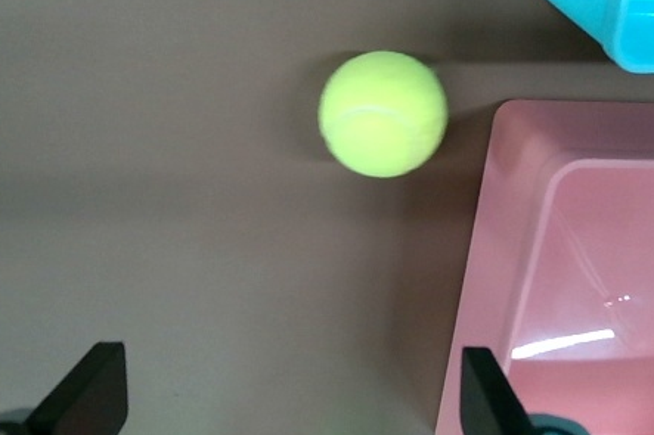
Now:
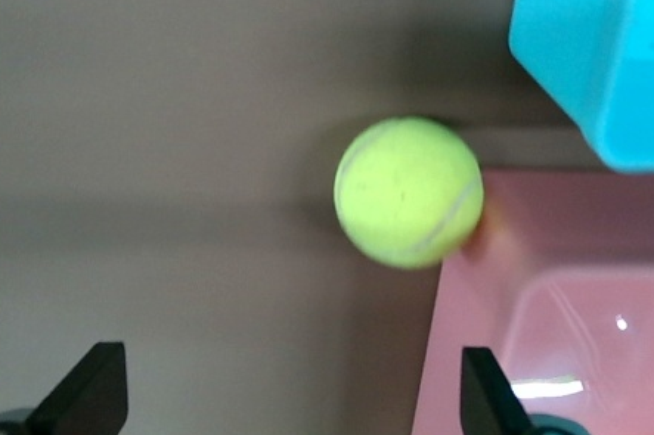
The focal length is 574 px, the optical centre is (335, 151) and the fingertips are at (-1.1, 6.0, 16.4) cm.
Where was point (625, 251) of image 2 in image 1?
[639, 153]
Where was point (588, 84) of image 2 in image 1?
[607, 8]
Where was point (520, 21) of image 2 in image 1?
out of view
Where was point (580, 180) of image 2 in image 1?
[603, 106]
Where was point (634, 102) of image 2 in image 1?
[648, 30]
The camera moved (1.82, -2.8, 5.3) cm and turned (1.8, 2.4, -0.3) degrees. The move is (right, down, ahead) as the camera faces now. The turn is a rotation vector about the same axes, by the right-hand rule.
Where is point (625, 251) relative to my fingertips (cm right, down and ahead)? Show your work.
Same point in image 1: (639, 153)
Lens distortion: small
With the camera's turn undone = (639, 153) rotated by (-1.8, -2.4, 0.3) degrees = (609, 172)
Parallax in y = 172 - 251 = -79 px
Pixels from centre = 172 - 151 = 21 px
Depth = (focal length × move down - pixels from centre × move ahead) / parallax = (574 × (-2.8) - 21 × 5.3) / (-79) = (-1607.2 - 111.3) / (-79) = -1718.5 / (-79) = 21.8 cm
Right of the camera = (x - centre x) × depth / focal length = (625 - 335) × 21.8 / 574 = 11.0 cm
Down from the camera = (y - centre y) × depth / focal length = (251 - 151) × 21.8 / 574 = 3.8 cm
Offset = (right, down, depth) - fingertips = (11.0, 3.8, 21.8) - (-1.1, 6.0, 16.4) = (12.1, -2.2, 5.4) cm
Between the fingers? no
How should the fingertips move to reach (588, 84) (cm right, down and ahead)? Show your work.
Same point in image 1: (607, 8)
Lens distortion: small
With the camera's turn undone = (607, 8) rotated by (-1.8, -2.4, 0.3) degrees = (577, 31)
Parallax in y = 31 - 84 = -53 px
Pixels from centre = 31 - 151 = -120 px
Depth = (focal length × move down - pixels from centre × move ahead) / parallax = (574 × (-2.8) - (-120) × 5.3) / (-53) = (-1607.2 - (-636)) / (-53) = -971.2 / (-53) = 18.3 cm
Right of the camera = (x - centre x) × depth / focal length = (588 - 335) × 18.3 / 574 = 8.1 cm
Down from the camera = (y - centre y) × depth / focal length = (84 - 151) × 18.3 / 574 = -2.1 cm
Offset = (right, down, depth) - fingertips = (8.1, -2.1, 18.3) - (-1.1, 6.0, 16.4) = (9.2, -8.1, 1.9) cm
Between the fingers? no
